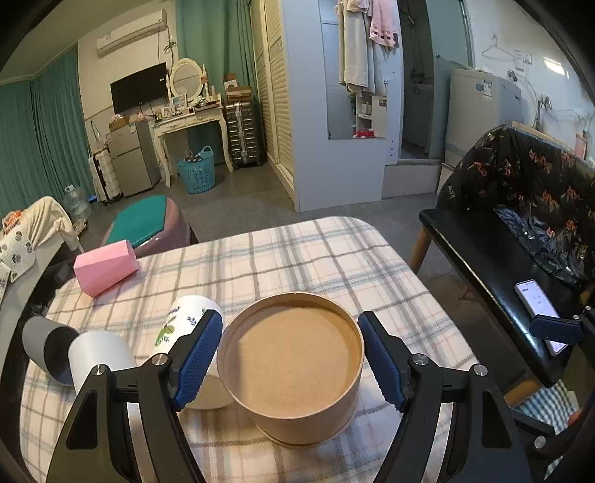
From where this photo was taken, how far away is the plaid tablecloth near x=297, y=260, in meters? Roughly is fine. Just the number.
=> 0.29
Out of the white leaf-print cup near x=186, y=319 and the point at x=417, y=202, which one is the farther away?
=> point at x=417, y=202
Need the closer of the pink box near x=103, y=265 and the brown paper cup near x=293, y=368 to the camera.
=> brown paper cup
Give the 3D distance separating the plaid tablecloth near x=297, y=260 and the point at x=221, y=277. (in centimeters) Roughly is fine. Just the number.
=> 10
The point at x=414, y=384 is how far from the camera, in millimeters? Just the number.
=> 62
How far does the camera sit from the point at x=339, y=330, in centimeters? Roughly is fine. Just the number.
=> 11
